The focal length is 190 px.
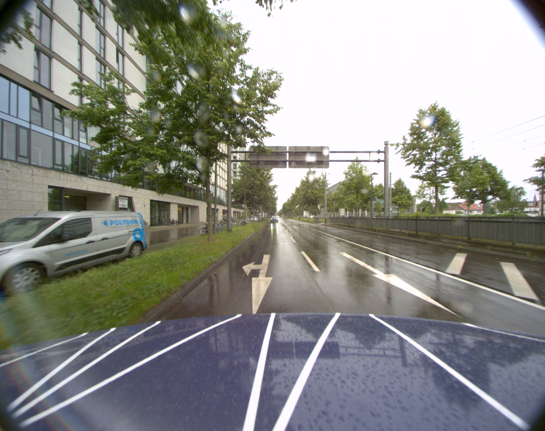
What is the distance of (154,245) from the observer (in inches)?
454

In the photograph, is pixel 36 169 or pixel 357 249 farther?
pixel 36 169

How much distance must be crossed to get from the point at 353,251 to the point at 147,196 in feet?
83.5

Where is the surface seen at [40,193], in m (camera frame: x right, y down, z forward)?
(-16.22, -1.66, 13.32)

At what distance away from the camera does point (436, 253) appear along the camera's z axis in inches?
326

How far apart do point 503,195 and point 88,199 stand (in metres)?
52.3

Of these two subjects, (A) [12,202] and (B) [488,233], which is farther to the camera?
(A) [12,202]

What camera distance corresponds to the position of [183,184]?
10524 millimetres

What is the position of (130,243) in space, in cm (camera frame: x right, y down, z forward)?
(-505, 92, 674)

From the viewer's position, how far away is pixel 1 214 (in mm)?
11434

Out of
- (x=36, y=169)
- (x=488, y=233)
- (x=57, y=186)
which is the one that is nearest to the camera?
(x=488, y=233)

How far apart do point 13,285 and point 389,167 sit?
60.9 ft

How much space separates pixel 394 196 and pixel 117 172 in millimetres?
57213

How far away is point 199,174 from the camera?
31.3 feet

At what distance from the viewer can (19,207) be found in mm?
12196

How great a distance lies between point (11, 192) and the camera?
466 inches

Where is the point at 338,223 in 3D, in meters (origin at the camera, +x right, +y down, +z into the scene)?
(8.19, 0.75, 24.20)

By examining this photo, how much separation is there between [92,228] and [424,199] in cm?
5088

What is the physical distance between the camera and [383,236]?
42.3 feet

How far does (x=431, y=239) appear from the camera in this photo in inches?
376

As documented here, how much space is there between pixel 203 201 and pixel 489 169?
49889 millimetres

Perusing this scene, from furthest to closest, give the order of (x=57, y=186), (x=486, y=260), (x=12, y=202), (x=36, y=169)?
(x=57, y=186) > (x=36, y=169) > (x=12, y=202) > (x=486, y=260)

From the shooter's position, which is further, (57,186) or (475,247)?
(57,186)
